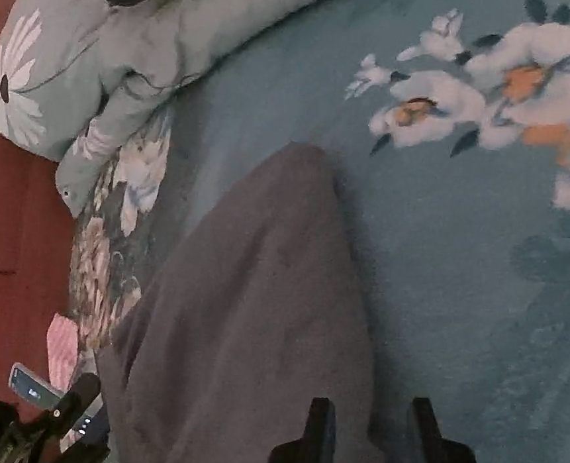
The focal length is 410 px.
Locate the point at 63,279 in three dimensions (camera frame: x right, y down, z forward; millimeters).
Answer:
(-450, 73, 736)

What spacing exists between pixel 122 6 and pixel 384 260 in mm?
389

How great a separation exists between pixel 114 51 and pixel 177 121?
0.121 metres

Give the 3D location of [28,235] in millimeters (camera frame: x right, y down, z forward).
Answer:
(-513, -18, 697)

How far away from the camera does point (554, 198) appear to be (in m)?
0.147

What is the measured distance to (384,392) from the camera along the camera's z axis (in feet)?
0.636

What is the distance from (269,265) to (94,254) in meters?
0.516

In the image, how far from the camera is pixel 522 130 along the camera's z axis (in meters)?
0.164

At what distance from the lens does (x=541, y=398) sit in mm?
133

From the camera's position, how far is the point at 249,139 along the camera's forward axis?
329 mm

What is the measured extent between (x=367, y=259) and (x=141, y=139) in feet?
1.409

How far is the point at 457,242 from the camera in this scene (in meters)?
0.180

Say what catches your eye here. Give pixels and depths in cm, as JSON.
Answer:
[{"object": "sweater", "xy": [250, 314], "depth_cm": 19.8}]

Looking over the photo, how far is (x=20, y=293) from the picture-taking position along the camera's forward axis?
2.222ft

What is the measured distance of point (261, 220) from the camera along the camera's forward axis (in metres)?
0.212

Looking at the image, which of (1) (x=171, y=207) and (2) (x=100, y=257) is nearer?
(1) (x=171, y=207)

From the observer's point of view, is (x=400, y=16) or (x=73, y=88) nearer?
(x=400, y=16)

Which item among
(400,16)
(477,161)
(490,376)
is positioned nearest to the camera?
(490,376)
